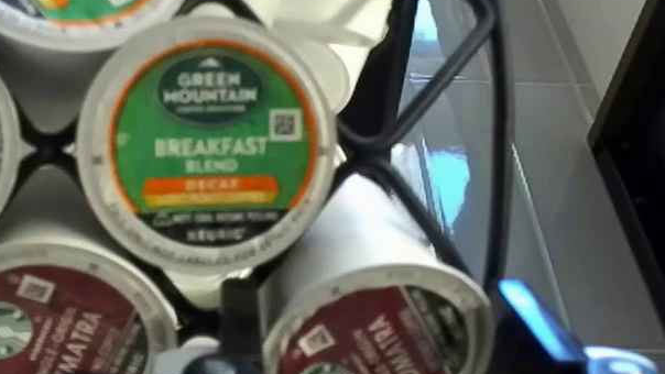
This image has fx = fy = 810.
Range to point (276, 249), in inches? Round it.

6

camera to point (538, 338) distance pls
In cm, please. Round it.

14

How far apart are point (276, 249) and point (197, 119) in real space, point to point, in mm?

29

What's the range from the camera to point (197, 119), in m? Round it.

0.15

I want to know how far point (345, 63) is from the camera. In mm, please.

229

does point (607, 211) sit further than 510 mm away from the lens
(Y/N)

Y

